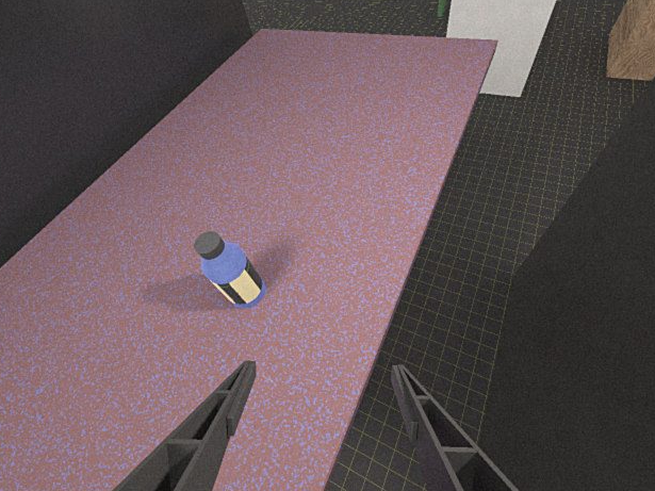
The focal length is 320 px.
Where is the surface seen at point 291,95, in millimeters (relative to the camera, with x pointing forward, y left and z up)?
(719, 84, 343)

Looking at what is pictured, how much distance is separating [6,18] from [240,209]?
1.588ft

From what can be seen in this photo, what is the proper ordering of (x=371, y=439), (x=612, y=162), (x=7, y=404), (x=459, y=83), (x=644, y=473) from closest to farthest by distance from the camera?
(x=644, y=473), (x=7, y=404), (x=459, y=83), (x=612, y=162), (x=371, y=439)

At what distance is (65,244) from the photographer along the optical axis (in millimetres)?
564

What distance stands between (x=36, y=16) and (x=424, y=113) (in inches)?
27.87

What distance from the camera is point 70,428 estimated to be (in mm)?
385

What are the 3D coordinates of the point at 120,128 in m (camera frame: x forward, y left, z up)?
(0.718, 0.474, 0.269)

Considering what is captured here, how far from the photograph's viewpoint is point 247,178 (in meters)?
0.59

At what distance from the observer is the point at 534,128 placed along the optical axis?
1.86 m

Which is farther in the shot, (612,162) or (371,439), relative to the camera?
(371,439)

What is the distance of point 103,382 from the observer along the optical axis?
411 millimetres

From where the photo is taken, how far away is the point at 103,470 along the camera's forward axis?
1.163 ft

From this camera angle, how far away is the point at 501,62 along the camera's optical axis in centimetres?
191.3

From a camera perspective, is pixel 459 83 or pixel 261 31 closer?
pixel 459 83

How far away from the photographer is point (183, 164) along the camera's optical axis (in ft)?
2.10

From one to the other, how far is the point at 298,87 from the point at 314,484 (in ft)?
2.41

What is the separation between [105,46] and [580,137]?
7.144ft
